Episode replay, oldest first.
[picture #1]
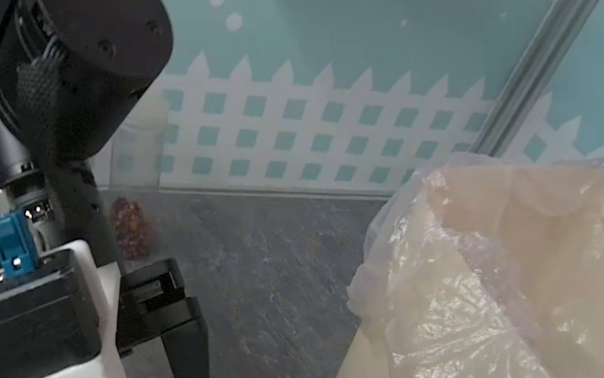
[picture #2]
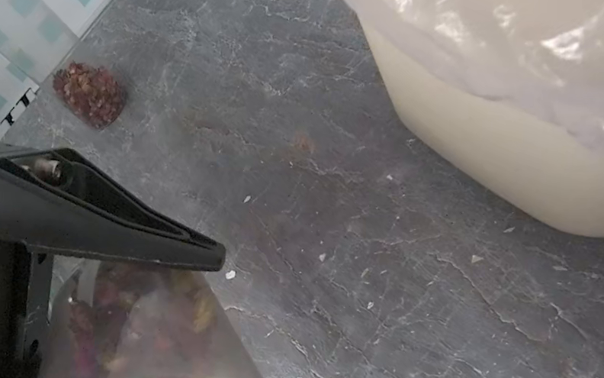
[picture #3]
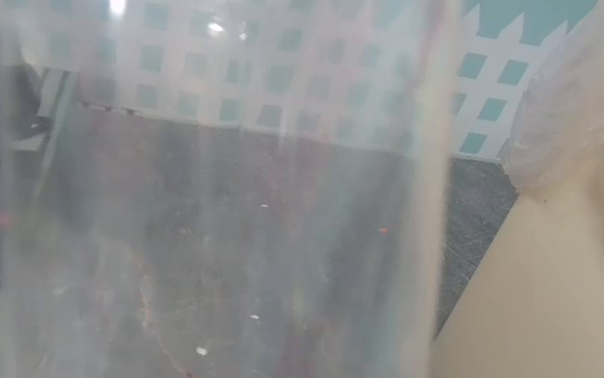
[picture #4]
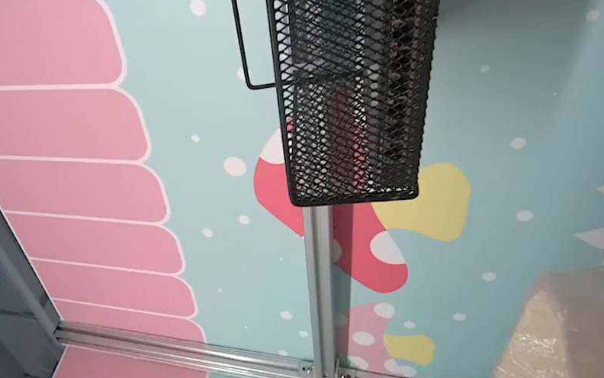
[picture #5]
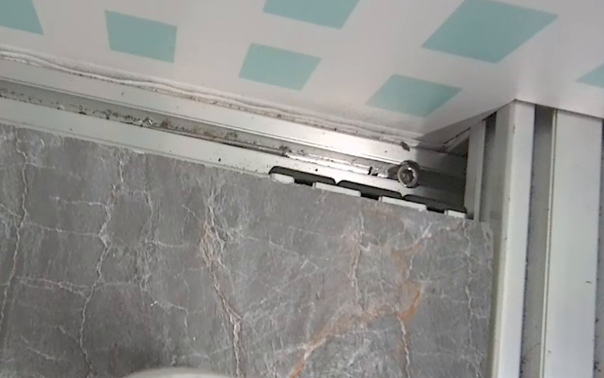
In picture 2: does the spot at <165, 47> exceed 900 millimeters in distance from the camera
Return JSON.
{"estimate": false}

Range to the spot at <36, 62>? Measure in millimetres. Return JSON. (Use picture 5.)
{"estimate_mm": 230}

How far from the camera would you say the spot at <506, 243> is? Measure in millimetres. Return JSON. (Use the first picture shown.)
{"estimate_mm": 398}

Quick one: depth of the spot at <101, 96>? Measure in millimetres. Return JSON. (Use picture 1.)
{"estimate_mm": 184}

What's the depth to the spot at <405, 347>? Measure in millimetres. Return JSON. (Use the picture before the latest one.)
{"estimate_mm": 787}

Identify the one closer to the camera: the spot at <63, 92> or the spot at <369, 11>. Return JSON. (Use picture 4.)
{"estimate": "spot at <369, 11>"}

